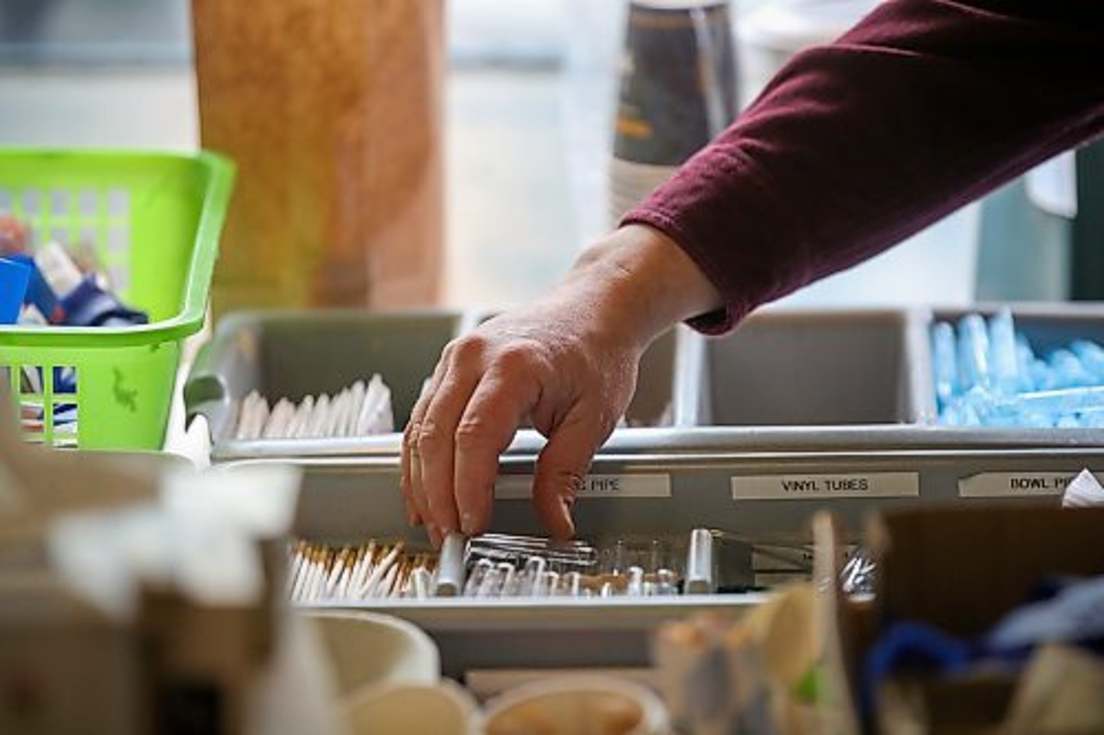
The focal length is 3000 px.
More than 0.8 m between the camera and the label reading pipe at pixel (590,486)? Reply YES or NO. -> YES
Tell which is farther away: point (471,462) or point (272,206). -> point (272,206)
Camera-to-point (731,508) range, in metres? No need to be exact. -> 1.5
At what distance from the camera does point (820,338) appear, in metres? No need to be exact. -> 1.7
